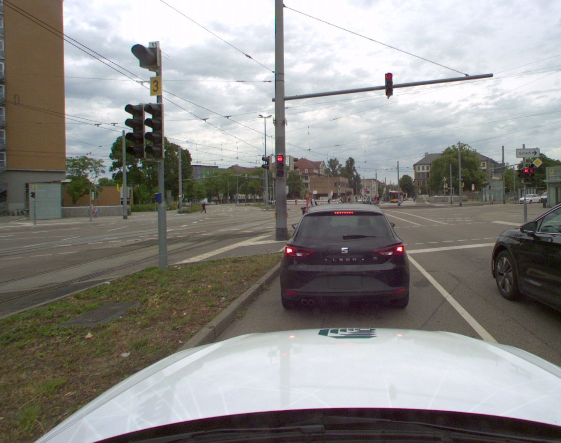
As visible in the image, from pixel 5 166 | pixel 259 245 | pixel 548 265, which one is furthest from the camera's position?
pixel 5 166

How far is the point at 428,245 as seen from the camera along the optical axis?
10.7 meters

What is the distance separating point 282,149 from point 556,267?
34.6ft

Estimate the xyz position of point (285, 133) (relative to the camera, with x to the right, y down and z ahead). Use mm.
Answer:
(297, -3278, 13173)

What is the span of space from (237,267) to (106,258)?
5450mm

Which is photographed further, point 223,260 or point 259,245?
point 259,245

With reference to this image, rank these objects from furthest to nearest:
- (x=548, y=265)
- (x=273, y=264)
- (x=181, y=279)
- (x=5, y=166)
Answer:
(x=5, y=166) → (x=273, y=264) → (x=181, y=279) → (x=548, y=265)

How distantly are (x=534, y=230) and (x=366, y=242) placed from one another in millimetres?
2263

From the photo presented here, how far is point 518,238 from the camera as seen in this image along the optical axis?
428cm

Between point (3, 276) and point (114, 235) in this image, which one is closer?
point (3, 276)

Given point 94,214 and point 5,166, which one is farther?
point 5,166

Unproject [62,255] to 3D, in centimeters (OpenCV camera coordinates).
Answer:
(-666, 100, 1257)

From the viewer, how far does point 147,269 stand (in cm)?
830

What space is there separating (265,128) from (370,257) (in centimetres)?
5200

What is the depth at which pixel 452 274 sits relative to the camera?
6.45 m

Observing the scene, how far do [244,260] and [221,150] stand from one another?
26.9m

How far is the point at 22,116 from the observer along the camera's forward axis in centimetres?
6593

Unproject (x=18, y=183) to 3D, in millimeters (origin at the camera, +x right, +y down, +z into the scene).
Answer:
(-42249, -6641, 66513)

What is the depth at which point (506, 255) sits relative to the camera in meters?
4.73

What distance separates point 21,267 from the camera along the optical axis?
10.4m

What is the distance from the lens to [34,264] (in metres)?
10.8

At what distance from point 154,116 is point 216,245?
648 cm

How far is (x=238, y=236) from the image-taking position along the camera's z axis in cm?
1682
